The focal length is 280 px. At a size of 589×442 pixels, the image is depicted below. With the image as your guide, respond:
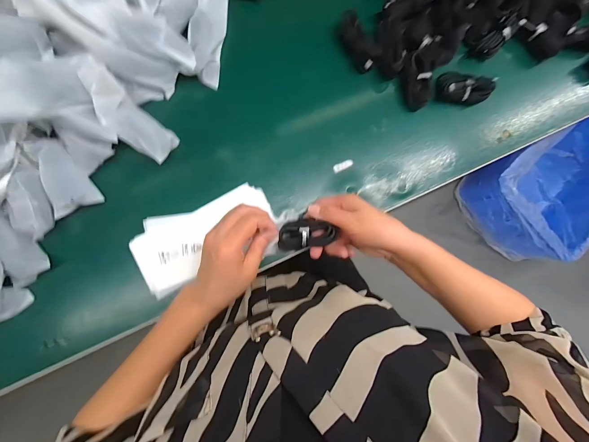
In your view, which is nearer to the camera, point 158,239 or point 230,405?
point 230,405

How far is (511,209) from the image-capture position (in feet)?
3.23

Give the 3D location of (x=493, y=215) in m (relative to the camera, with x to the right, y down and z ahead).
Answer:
(0.762, -0.022, 1.056)

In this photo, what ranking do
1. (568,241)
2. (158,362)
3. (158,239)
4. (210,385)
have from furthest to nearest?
(568,241) > (158,239) > (158,362) > (210,385)

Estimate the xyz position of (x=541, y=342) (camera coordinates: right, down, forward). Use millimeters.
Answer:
(250, 122, 279)

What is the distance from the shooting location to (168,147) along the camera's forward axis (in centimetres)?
35.5

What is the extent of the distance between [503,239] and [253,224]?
1196 millimetres

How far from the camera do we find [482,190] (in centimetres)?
106.5

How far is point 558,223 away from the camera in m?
1.11

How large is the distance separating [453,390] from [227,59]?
1.551 ft

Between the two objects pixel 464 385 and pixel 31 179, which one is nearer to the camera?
pixel 464 385

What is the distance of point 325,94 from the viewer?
44.3 centimetres

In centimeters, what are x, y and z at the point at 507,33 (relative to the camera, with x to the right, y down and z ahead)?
(31.8, -28.0, 41.1)

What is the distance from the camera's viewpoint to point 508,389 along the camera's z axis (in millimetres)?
236

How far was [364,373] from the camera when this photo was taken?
0.686ft

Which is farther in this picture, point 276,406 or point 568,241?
point 568,241

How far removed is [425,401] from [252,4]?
20.19 inches

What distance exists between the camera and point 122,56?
0.32 m

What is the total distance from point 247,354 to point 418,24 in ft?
1.60

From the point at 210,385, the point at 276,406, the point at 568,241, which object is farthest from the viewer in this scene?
the point at 568,241

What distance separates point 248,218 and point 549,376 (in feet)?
0.99

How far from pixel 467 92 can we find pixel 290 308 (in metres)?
0.40

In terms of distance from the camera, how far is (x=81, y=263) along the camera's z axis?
1.582 feet
